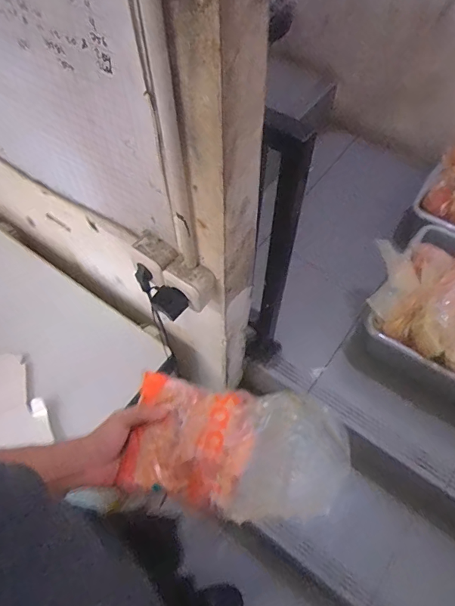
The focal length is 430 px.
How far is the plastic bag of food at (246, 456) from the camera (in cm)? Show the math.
Endpoints: (133, 430), (342, 486)
True size ≈ 27.3 cm
Apparent size = √((342 − 133)² + (486 − 430)²) = 216 px
Depth = focal length × true size / apparent size = 430 × 27.3 / 216 = 54.3 cm
